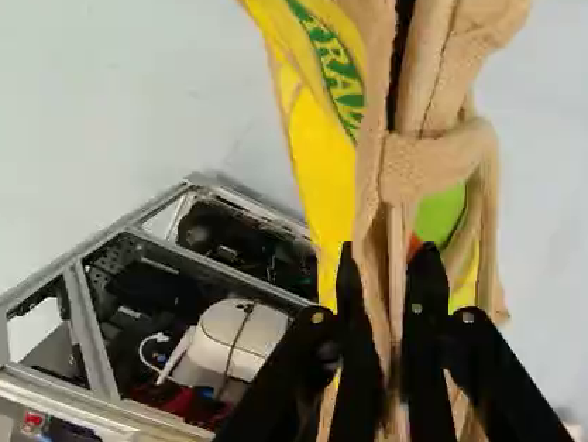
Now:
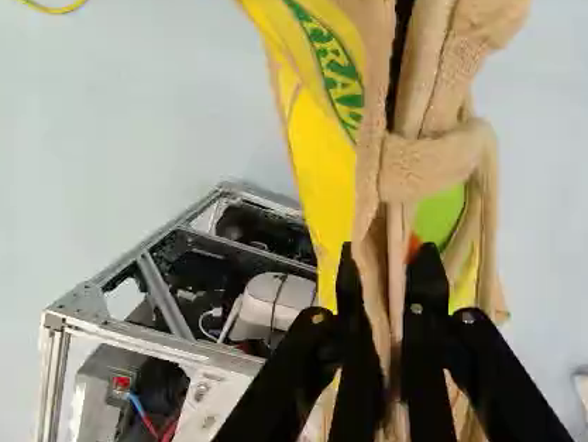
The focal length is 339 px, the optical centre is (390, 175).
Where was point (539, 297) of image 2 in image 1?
[525, 334]
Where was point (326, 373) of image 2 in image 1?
on the gripper
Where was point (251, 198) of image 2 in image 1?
[224, 194]
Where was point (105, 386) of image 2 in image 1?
[11, 423]
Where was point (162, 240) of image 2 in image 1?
[103, 247]
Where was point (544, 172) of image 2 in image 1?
[552, 205]
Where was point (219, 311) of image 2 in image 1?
[165, 337]
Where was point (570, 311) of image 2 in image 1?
[555, 351]
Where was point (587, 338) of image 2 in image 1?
[567, 380]
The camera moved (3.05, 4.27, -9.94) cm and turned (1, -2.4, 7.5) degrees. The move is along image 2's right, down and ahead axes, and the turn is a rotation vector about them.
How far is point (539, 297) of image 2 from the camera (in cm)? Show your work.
Match in image 1: (525, 334)
Lens distortion: small
With the camera's turn undone = (525, 334) rotated by (-1, 2.4, -7.5) degrees = (564, 324)
Disparity in y = 324 - 297 = 27 px
Pixels from centre = 324 - 175 = 149 px
Depth = (focal length × move down - pixels from centre × move ahead) / disparity = (339 × 4.27 - 149 × (-9.94)) / 27 = (1447.53 - (-1481.06)) / 27 = 2928.59 / 27 = 108.5 cm
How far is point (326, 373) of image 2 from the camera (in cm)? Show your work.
Match in image 1: it moves with the camera, so can't triangulate
Depth by eye ≈ 12.6 cm
